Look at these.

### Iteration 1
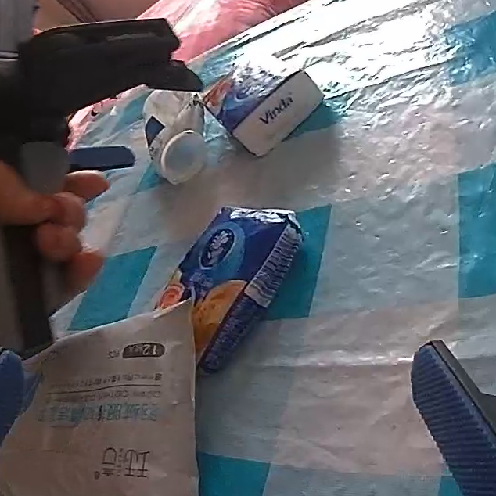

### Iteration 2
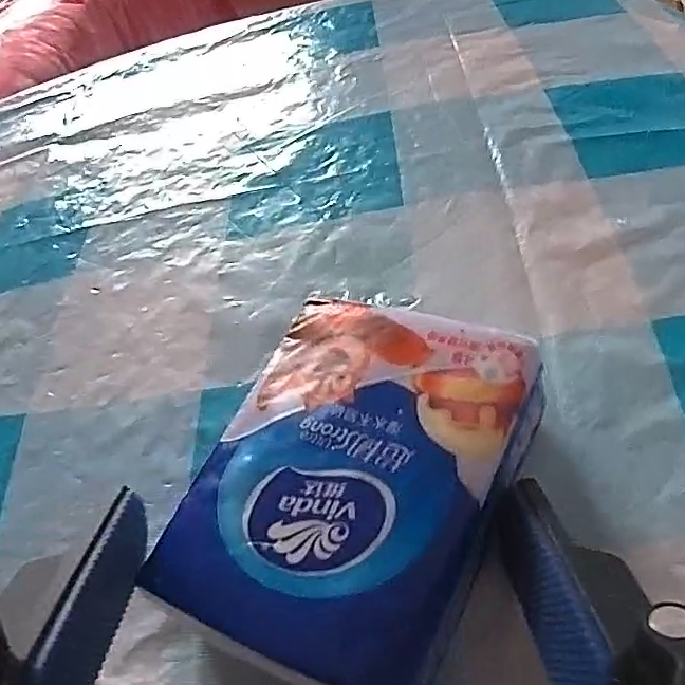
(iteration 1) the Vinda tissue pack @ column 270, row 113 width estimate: 5.0 centimeters
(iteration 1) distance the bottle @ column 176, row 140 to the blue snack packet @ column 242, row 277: 12.5 centimeters
